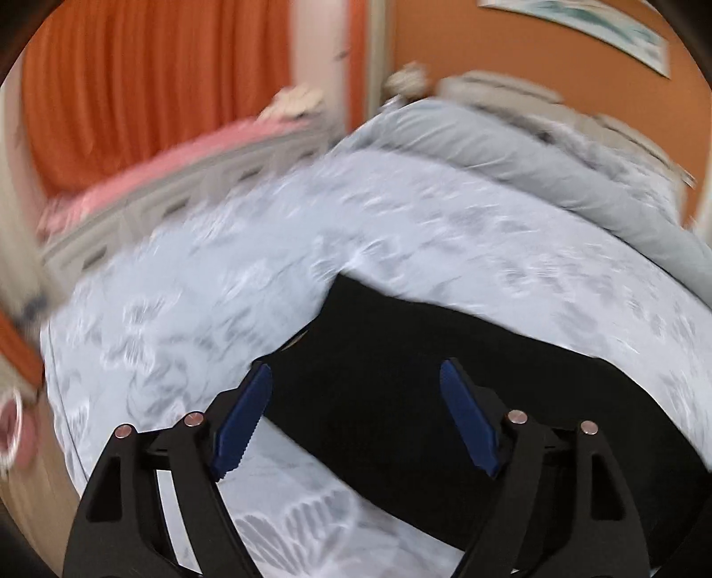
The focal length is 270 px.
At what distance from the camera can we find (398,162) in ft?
2.547

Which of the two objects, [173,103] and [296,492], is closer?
[296,492]

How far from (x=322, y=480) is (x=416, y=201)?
0.522 m

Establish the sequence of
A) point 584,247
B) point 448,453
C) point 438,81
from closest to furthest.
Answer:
point 448,453 → point 584,247 → point 438,81

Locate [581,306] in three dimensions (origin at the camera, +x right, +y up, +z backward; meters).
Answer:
(0.350, -0.026, -0.316)

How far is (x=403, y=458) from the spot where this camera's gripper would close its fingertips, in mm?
108

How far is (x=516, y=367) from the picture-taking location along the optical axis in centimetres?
21.7

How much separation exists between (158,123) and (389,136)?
1.507 meters

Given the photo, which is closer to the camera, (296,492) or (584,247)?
(296,492)

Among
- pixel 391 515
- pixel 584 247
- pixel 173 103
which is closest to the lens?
pixel 391 515

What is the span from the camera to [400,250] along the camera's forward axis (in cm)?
39.9

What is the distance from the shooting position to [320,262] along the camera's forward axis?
0.369 meters

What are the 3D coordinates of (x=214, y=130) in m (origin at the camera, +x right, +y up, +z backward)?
(-1.010, 1.154, -1.552)

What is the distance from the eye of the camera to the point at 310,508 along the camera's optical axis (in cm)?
15.2

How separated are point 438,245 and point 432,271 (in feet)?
0.244

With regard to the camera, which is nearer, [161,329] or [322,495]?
[322,495]

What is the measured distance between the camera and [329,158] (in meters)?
0.793

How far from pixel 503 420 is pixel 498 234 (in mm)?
477

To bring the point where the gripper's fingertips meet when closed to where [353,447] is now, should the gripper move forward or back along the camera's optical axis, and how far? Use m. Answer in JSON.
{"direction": "forward", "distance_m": 0.051}

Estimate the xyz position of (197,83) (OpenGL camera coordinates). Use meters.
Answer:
(-1.049, 1.379, -1.218)

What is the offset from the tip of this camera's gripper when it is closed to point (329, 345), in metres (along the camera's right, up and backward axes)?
(-0.022, -0.016, -0.115)

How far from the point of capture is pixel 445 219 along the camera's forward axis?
0.487 metres

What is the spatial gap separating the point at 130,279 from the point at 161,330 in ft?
0.539

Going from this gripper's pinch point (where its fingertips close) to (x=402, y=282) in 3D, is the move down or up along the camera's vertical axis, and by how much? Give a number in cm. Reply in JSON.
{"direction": "up", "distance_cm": 4.4}

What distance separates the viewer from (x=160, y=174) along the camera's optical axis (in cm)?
94.6

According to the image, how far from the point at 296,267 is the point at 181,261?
197mm

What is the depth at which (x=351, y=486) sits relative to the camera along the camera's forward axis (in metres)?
0.162
